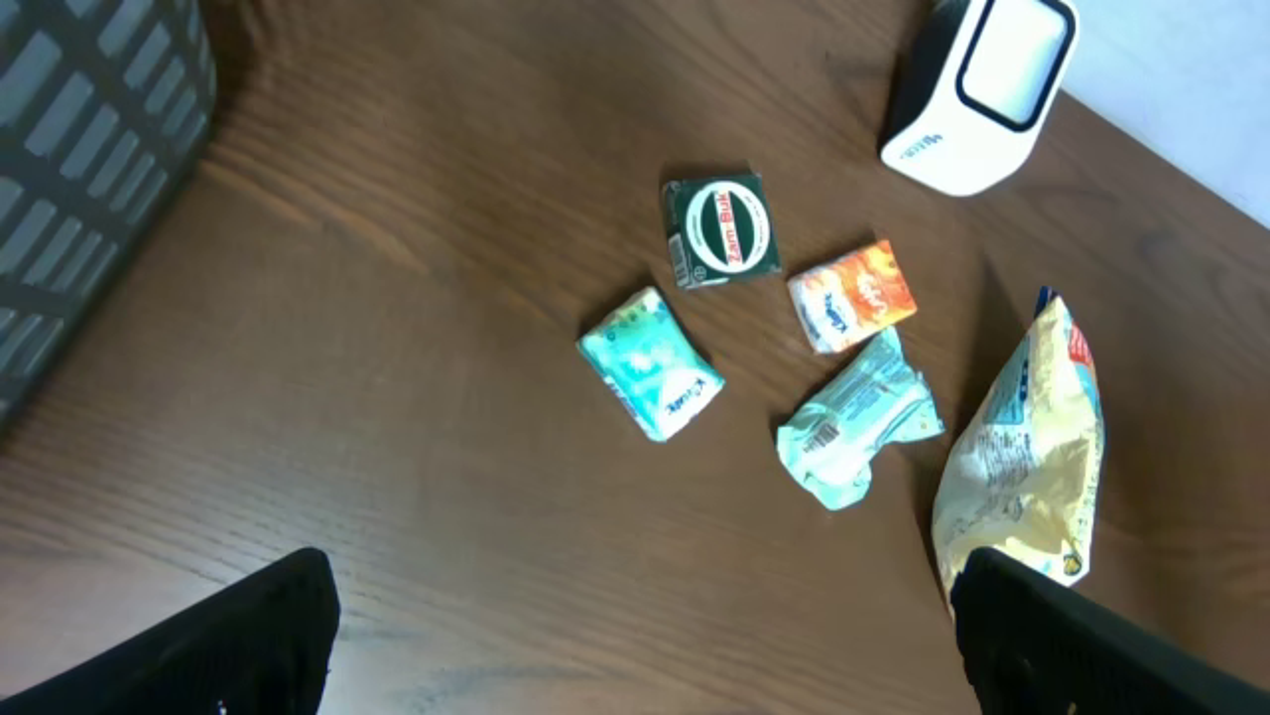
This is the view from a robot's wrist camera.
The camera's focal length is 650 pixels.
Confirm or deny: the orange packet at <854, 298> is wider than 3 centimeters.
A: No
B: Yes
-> B: Yes
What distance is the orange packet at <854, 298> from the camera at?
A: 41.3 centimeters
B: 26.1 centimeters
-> A: 41.3 centimeters
